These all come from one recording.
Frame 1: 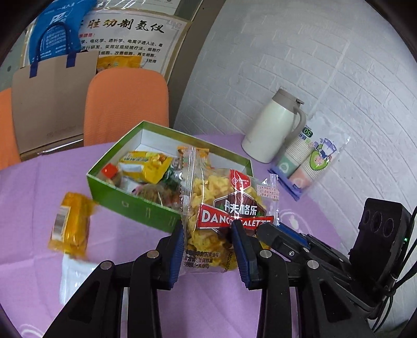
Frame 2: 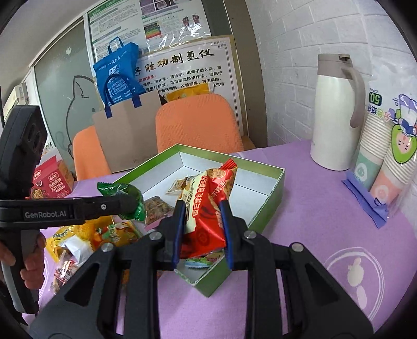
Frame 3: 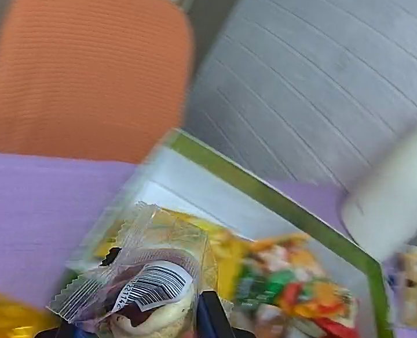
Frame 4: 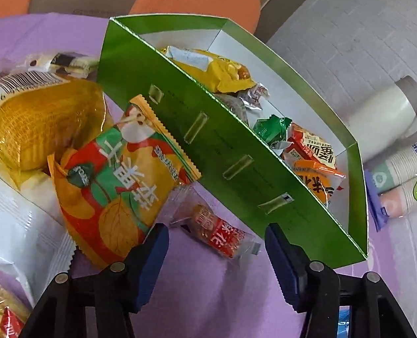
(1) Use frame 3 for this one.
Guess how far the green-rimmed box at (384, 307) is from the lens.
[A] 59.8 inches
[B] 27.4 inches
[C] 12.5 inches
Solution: [C] 12.5 inches
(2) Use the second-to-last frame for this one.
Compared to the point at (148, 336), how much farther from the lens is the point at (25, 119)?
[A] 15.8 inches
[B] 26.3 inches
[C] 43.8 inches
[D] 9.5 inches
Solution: [A] 15.8 inches
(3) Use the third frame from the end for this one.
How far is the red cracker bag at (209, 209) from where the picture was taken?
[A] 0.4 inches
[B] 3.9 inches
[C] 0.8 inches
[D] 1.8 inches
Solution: [B] 3.9 inches
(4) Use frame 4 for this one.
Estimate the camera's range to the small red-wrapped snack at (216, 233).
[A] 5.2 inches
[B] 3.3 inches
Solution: [A] 5.2 inches
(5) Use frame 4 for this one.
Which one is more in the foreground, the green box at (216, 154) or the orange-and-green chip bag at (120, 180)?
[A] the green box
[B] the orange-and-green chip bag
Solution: [B] the orange-and-green chip bag
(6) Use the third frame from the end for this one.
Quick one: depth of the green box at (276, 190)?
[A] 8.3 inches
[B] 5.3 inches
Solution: [A] 8.3 inches
